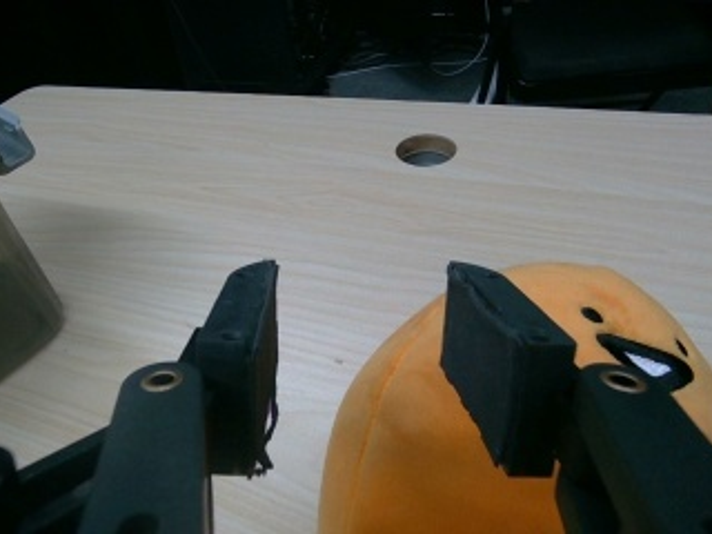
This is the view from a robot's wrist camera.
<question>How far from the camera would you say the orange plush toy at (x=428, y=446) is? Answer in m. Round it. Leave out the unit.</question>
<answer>0.10</answer>
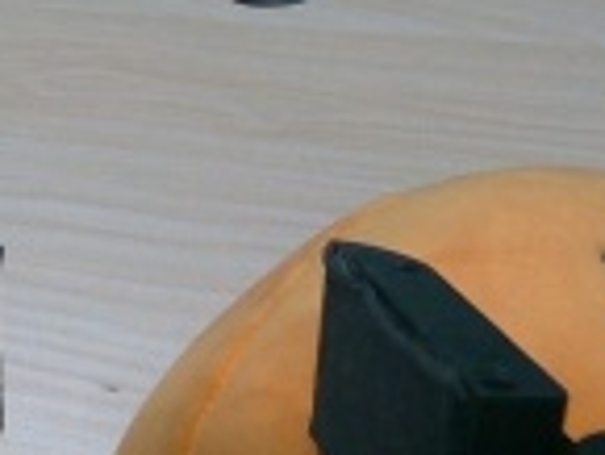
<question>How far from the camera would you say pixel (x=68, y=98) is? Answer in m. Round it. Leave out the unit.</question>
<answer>0.34</answer>
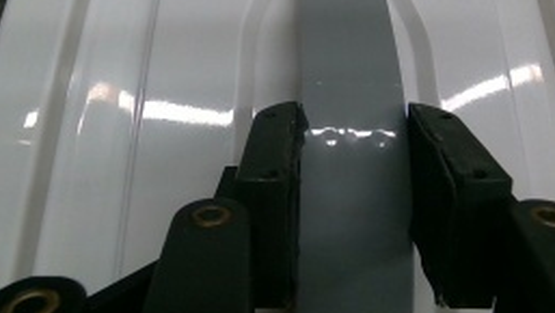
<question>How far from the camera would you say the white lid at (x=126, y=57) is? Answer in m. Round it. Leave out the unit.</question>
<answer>0.14</answer>
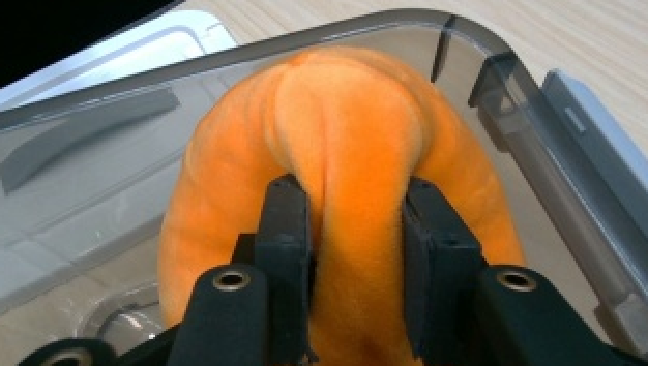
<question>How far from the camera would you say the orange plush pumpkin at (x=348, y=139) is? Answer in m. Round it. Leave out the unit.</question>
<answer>0.09</answer>
